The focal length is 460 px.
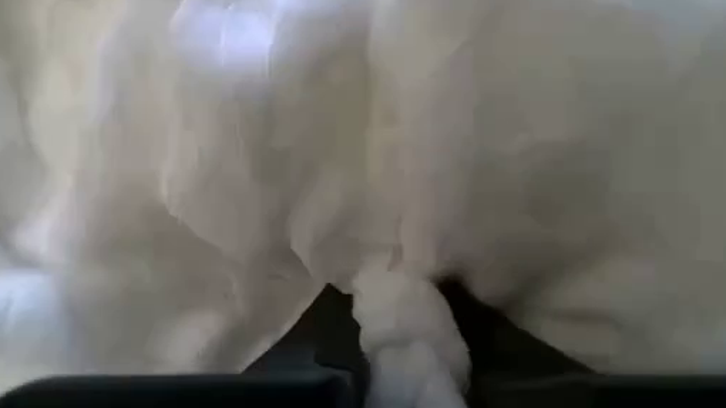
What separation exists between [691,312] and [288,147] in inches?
3.24

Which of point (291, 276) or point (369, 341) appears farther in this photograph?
point (291, 276)

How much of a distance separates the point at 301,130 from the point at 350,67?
0.02 meters

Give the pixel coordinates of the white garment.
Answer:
(407, 326)

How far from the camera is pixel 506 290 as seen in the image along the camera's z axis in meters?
0.10

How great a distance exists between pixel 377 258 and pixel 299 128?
0.103 ft

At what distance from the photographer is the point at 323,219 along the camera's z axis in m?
0.10

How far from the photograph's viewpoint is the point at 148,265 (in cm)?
11.5

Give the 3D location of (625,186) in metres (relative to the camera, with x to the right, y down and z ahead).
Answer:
(0.048, -0.003, 0.088)

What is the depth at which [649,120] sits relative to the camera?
0.09 m

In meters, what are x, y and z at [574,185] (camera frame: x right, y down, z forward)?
(0.039, -0.003, 0.087)

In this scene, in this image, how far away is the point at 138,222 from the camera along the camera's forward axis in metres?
0.11

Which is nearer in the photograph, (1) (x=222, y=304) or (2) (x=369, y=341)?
(2) (x=369, y=341)

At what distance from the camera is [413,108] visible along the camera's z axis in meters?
0.09

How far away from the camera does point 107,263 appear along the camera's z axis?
4.56 inches

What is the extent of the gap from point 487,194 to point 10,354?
0.12 metres

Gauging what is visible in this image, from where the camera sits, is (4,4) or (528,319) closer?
(528,319)

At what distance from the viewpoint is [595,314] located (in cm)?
9.0
